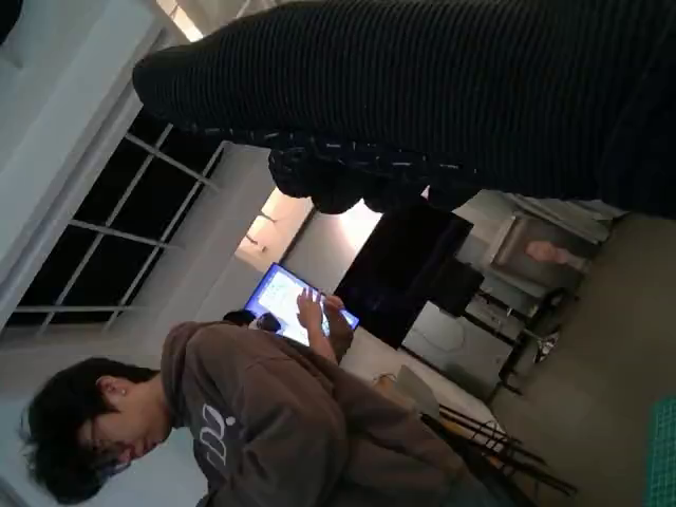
1. Camera-to-point at column 369, row 414 range?
Around 69.5 cm
2. is the point at column 294, row 476 closer than 40 cm to the camera
(yes/no)
No
3. Give the depth of the glove located at column 444, row 95 relative to the camera.
Around 6.6 cm
4. Could you check which is nearer to the camera, the point at column 45, row 455 or the brown hoodie located at column 276, row 424?
The brown hoodie located at column 276, row 424
5. Are the camera and the point at column 339, row 385 less than 100 cm apart? (yes/no)
Yes
6. depth from camera for the point at column 128, row 401
Around 76.7 cm
7. Which is nearer in depth, the point at column 458, row 67 or the point at column 305, row 401?
The point at column 458, row 67
8. How far apart are the glove located at column 444, row 95 and the point at column 369, row 414 in real space, point to point?
Around 69.3 cm
